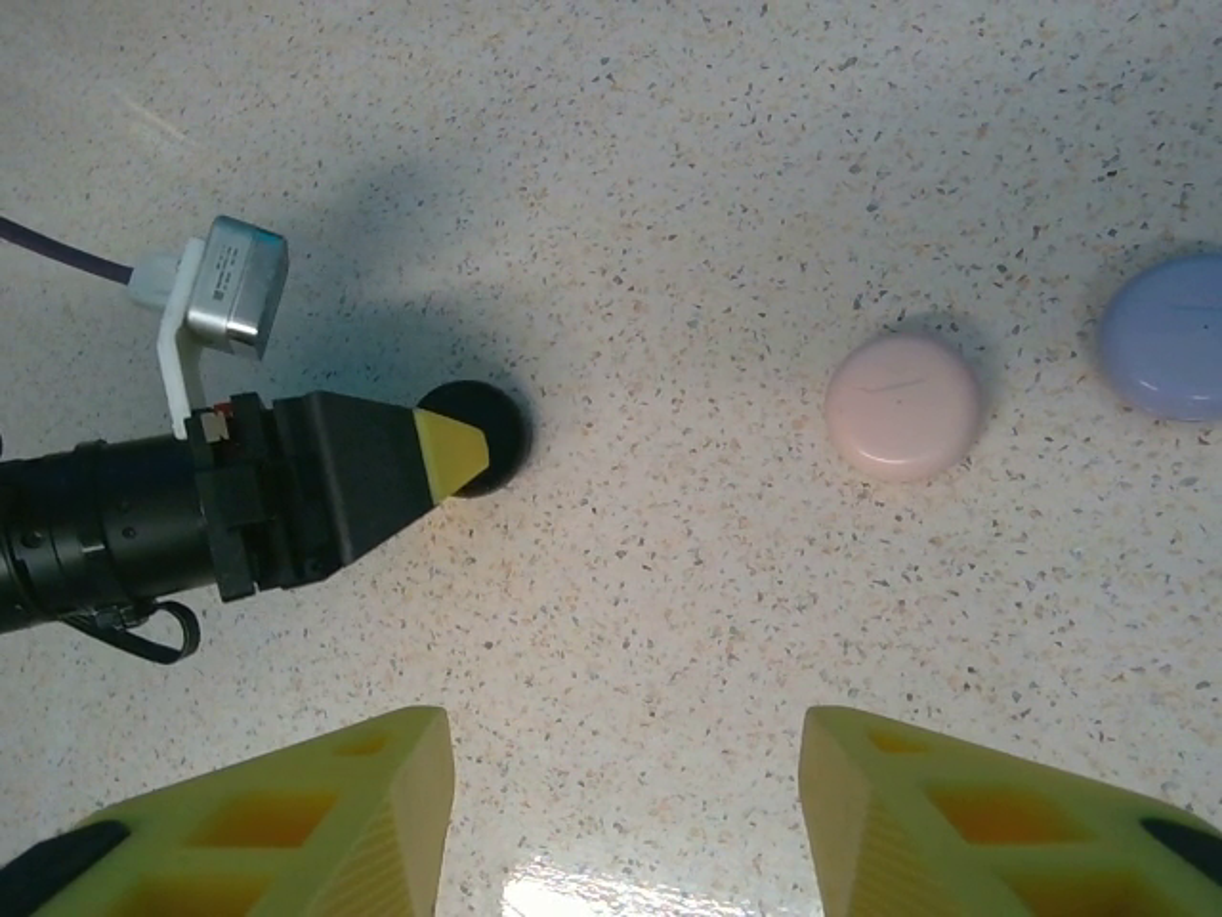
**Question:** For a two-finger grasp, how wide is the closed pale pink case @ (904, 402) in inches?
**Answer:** Around 1.9 inches across.

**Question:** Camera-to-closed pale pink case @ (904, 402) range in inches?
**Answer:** The depth is 9.4 inches.

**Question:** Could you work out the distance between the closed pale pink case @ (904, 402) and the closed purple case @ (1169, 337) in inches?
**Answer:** Roughly 2.9 inches.

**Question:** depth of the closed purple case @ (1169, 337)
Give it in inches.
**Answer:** 8.3 inches.

